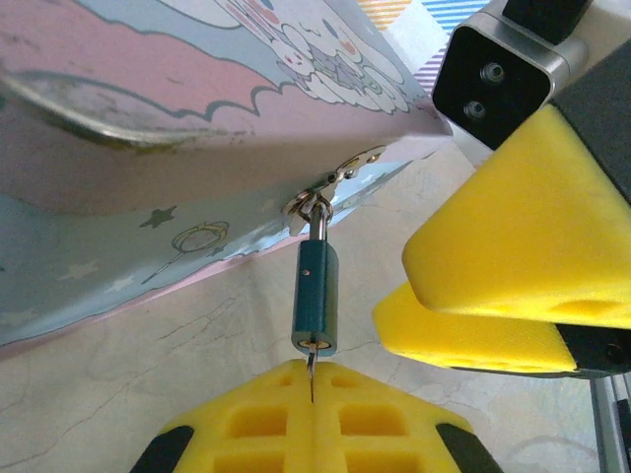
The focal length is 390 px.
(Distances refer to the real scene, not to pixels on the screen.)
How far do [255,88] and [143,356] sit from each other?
0.078 meters

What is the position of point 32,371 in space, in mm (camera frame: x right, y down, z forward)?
(-62, 30, 86)

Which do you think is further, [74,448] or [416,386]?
[416,386]

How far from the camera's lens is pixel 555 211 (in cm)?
6.2

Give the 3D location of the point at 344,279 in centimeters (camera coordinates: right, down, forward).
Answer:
(1.7, 2.0, 18.5)

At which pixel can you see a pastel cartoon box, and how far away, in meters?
[149,118], 0.044 meters

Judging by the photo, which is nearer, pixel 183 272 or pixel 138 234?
pixel 138 234

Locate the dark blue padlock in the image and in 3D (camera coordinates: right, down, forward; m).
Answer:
(315, 297), at (0.001, 0.014, 0.092)

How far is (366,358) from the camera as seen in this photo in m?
0.164

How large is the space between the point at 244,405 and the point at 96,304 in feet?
0.141

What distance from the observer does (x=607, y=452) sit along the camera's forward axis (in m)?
0.288

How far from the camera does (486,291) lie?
0.069 metres

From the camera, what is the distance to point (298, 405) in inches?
2.76

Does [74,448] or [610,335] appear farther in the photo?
[610,335]

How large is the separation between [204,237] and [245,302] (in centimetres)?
5.3

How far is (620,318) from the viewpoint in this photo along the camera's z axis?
2.85 inches

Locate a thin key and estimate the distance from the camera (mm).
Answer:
(311, 372), 83 mm

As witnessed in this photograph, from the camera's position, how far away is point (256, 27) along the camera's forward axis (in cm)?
8.1

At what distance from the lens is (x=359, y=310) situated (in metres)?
0.179

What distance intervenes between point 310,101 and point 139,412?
0.279ft
